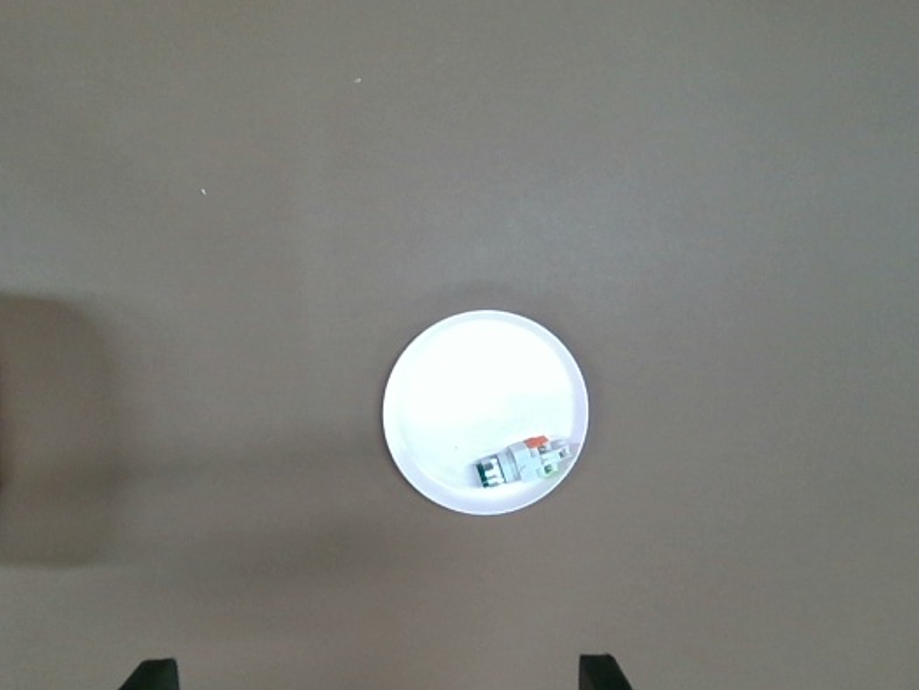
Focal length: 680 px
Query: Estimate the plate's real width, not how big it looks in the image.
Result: The plate: about 0.184 m.
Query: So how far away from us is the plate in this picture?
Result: 0.616 m from the camera.
